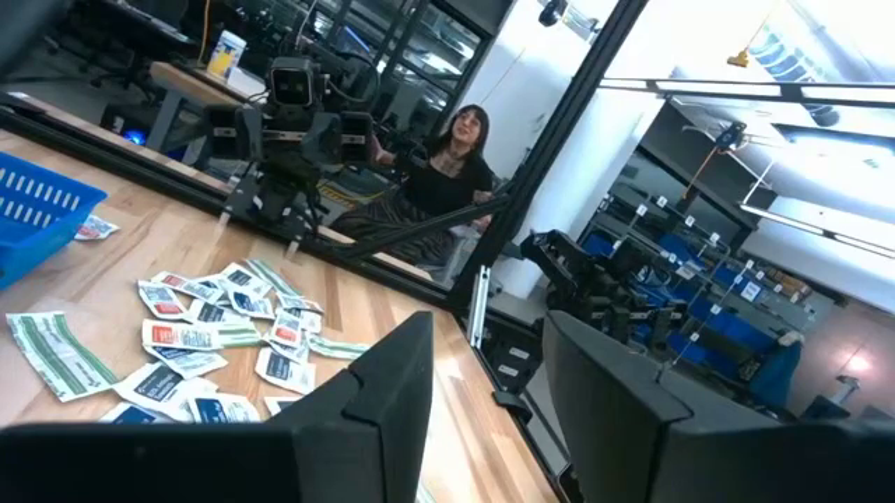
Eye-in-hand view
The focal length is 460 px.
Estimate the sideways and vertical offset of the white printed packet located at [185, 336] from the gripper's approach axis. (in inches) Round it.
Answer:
Go 10 in left and 6 in down.
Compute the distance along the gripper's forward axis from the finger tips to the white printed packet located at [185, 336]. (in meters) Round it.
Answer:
0.25 m forward.
